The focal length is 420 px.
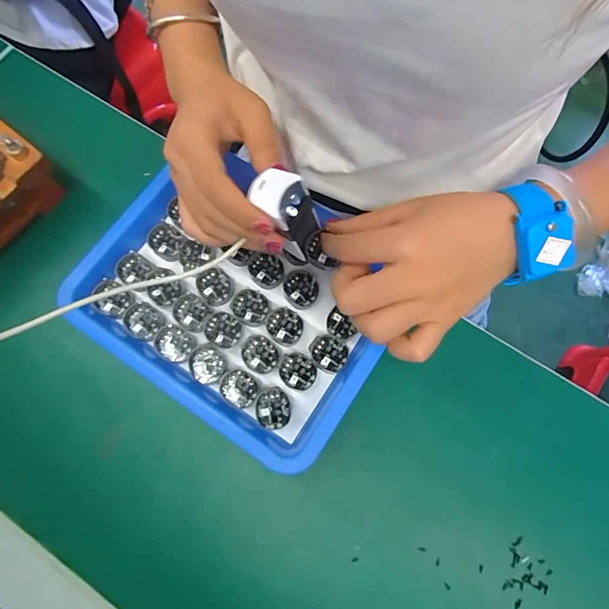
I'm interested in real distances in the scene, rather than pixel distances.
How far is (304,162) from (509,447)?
0.249 meters

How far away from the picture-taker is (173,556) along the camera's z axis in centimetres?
27.8

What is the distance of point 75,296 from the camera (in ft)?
0.998

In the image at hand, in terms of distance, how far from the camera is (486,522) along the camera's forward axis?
11.19 inches

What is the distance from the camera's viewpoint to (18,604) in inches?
10.72

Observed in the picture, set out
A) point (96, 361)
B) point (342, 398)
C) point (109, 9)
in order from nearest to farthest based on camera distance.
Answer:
point (342, 398), point (96, 361), point (109, 9)

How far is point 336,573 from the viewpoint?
0.907 feet

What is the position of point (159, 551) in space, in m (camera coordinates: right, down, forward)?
(-0.097, 0.165, 0.278)

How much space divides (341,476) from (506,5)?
27.5cm

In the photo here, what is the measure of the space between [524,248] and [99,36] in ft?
2.134

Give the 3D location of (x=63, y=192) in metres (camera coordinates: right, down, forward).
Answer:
(-0.202, -0.094, 0.348)

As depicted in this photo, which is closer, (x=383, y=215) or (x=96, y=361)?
(x=383, y=215)

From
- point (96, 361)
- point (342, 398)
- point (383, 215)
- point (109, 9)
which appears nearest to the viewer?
point (383, 215)

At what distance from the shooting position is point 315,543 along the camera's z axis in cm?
28.2

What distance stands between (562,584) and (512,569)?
31 mm

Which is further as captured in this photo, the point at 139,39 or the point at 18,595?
the point at 139,39

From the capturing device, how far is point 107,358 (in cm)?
31.7

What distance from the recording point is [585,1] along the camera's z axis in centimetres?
13.6

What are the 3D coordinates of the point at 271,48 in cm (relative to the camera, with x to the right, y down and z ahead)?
(-1.7, -13.1, 21.3)

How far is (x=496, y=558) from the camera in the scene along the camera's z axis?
0.279m

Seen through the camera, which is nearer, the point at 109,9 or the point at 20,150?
the point at 20,150

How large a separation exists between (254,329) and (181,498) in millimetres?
127

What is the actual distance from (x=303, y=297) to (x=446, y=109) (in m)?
0.163
